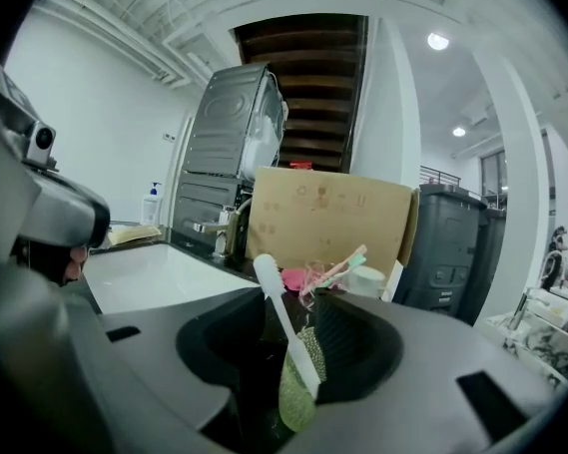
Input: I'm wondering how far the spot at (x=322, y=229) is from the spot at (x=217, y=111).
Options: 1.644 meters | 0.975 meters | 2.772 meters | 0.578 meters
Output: 0.975 meters
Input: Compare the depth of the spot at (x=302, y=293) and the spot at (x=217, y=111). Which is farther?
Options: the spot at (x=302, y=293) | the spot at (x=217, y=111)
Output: the spot at (x=217, y=111)
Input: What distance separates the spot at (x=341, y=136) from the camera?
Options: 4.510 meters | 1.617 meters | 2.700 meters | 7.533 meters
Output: 1.617 meters
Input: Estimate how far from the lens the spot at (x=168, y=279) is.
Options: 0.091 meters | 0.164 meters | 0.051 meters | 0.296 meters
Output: 0.296 meters
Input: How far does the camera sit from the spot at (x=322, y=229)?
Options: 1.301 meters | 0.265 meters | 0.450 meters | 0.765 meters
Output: 0.450 meters
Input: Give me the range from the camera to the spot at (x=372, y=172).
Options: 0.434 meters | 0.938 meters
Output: 0.938 meters
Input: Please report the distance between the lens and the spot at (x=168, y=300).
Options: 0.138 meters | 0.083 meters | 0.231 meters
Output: 0.231 meters
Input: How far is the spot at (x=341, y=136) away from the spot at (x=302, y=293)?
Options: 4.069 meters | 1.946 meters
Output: 1.946 meters
